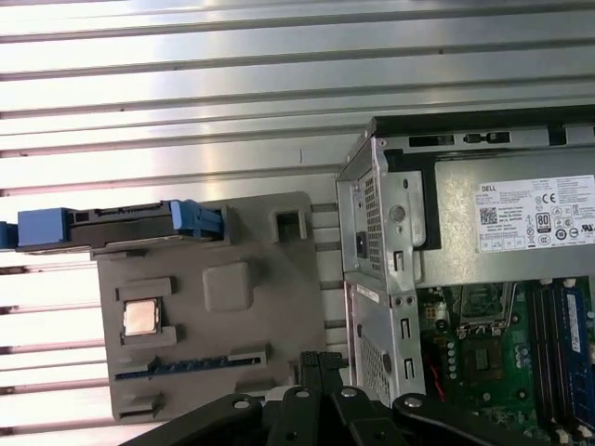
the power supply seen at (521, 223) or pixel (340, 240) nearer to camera The power supply seen at (521, 223), I think.
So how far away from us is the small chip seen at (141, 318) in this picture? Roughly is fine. Its depth is about 355 millimetres.
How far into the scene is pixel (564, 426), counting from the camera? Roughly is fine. The depth is 347 millimetres.
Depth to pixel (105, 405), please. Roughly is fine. Close to 368 millimetres.
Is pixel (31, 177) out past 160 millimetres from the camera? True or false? True.
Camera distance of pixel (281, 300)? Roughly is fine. 370 millimetres from the camera.
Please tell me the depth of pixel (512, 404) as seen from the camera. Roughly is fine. Somewhere near 358 millimetres.
